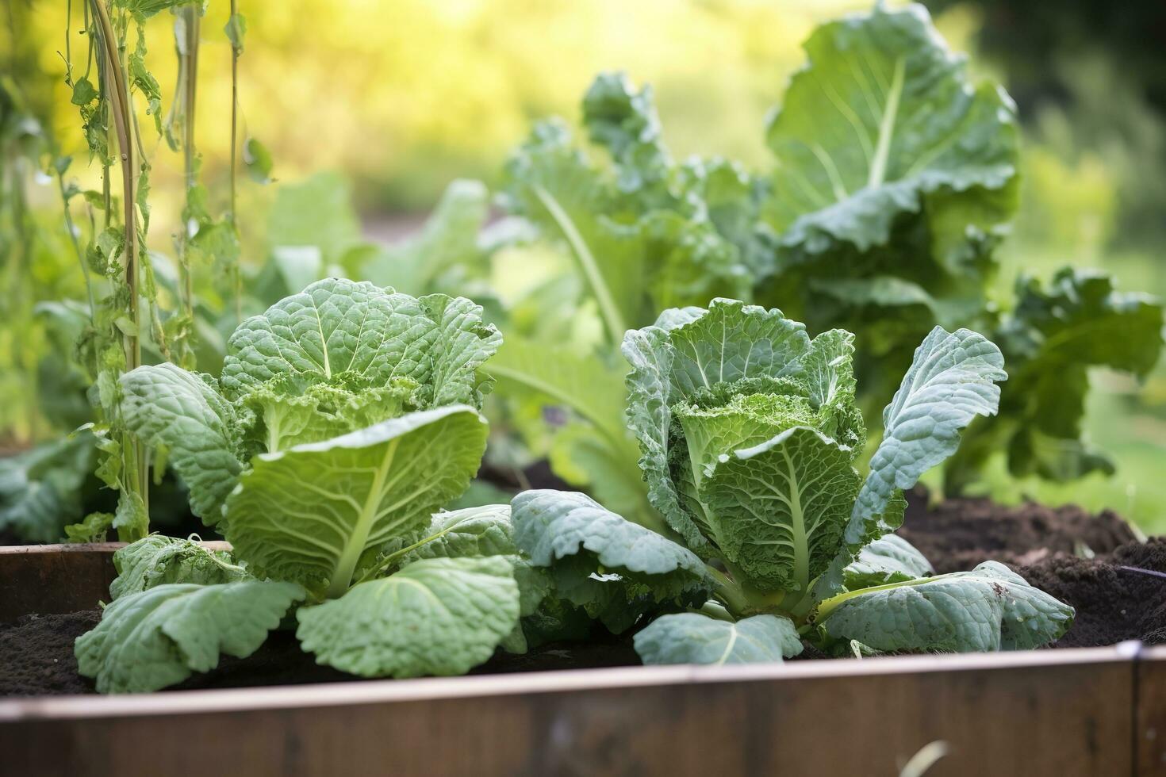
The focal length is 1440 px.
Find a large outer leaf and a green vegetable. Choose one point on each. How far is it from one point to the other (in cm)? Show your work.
Large outer leaf: at (362, 342), depth ≈ 108.8 cm
Green vegetable: at (783, 500), depth ≈ 101.7 cm
Difference in the image plane ≈ 32.8 cm
Depth difference = 108.8 − 101.7 = 7.1 cm
Total distance = √(difference in the image plane² + depth difference²) = √(32.8² + 7.1²) = 33.6 cm
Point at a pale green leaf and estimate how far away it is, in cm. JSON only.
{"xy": [350, 494], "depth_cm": 96.0}
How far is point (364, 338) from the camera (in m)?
1.088
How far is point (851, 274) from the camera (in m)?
1.610
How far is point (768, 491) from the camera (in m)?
1.014
